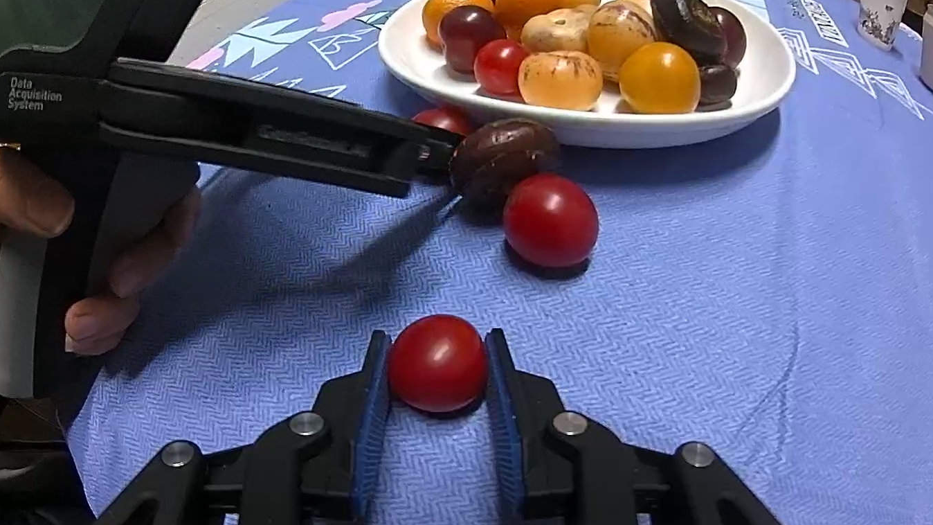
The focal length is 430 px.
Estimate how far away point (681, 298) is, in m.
0.127
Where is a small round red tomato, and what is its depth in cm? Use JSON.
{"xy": [439, 359], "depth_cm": 10.6}
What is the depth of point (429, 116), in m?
0.179
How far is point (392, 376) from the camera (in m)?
0.111
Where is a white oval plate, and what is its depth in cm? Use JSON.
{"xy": [766, 72], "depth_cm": 17.1}
